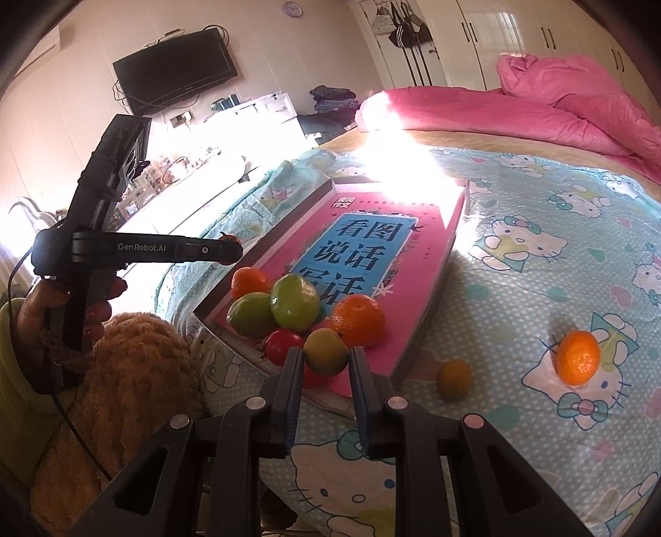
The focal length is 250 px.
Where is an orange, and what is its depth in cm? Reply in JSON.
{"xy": [359, 319], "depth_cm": 17.2}
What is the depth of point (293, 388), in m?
0.090
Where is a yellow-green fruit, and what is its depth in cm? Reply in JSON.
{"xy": [324, 349], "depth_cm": 11.5}
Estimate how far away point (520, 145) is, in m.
0.370
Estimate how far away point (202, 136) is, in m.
1.126
